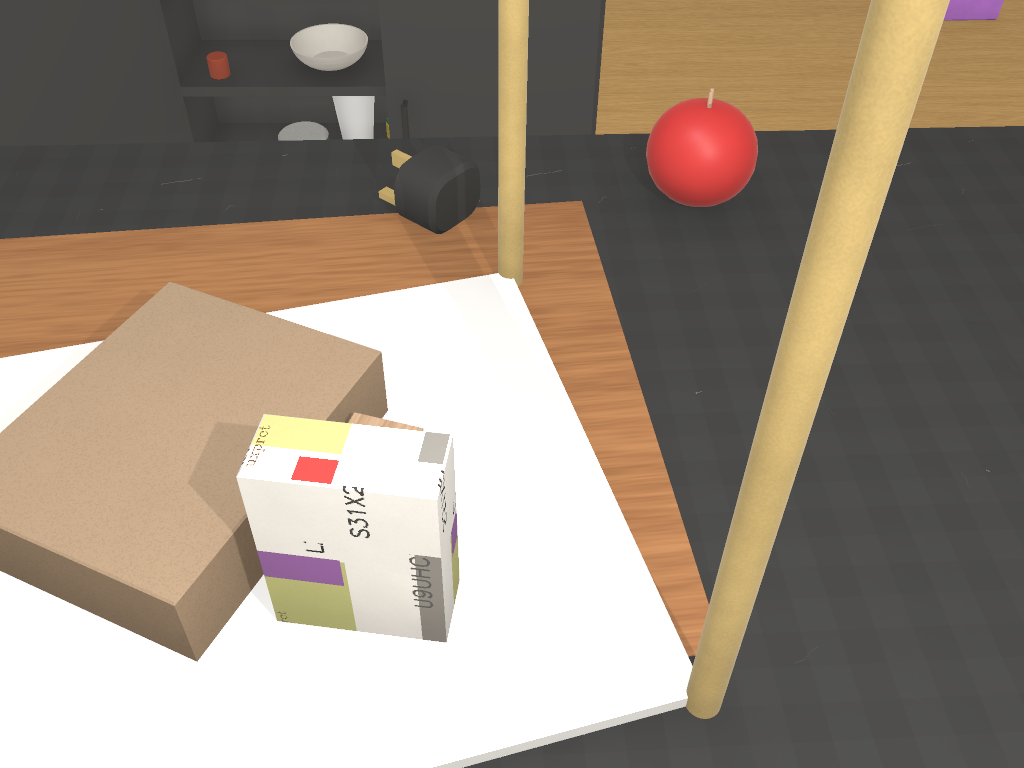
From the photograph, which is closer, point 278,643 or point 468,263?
point 278,643

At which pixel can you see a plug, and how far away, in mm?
(434, 188), 516 mm

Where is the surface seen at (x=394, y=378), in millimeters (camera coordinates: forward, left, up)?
(453, 53, 2)

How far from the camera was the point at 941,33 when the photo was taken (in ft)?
9.190

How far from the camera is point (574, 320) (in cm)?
49.2

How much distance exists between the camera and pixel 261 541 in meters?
0.328

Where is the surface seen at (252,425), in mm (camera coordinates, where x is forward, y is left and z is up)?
(381, 99, -16)

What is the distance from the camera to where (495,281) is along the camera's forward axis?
50.4 cm

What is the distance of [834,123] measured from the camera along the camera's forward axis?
2444 mm

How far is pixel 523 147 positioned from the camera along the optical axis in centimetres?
45.6

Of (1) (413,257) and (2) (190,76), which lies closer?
(1) (413,257)

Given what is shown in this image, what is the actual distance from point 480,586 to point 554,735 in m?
0.064

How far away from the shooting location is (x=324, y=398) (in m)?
0.392

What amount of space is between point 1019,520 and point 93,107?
140.1cm

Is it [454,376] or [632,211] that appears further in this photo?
[632,211]

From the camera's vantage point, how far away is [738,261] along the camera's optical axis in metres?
0.528

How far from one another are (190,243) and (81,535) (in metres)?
0.230

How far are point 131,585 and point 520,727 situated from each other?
138mm
